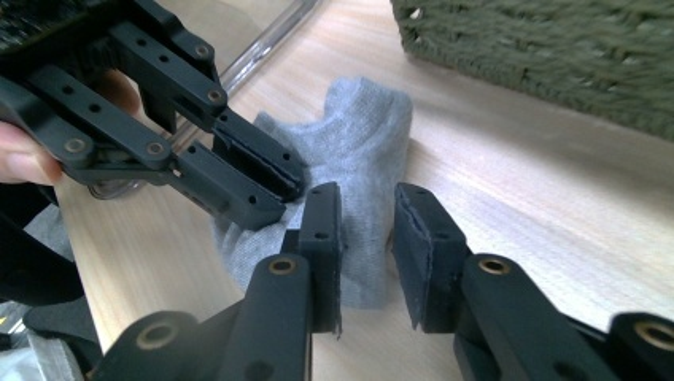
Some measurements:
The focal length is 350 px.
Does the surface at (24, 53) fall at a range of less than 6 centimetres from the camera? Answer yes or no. No.
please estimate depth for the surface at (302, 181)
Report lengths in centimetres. Approximately 12.5 centimetres.
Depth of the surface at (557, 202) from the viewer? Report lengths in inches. Approximately 4.4 inches.
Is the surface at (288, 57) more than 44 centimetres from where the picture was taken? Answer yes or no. No.
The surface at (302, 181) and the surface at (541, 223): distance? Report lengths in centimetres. Approximately 8.1 centimetres.
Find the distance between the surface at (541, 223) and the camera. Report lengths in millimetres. Approximately 111 millimetres.
